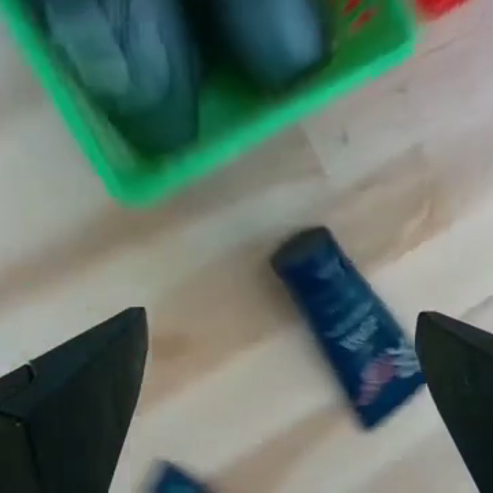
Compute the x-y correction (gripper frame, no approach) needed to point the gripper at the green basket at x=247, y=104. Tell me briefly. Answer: Shift 9mm left and 49mm up.
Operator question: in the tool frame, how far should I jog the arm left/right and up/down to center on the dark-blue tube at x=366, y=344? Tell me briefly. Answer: It's 44mm right and 51mm down.
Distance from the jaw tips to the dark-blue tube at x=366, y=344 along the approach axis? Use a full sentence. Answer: The gripper's remaining advance to be level with the dark-blue tube at x=366, y=344 is 75mm.
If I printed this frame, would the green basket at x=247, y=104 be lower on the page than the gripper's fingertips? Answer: No.
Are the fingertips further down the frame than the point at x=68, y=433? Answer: No.
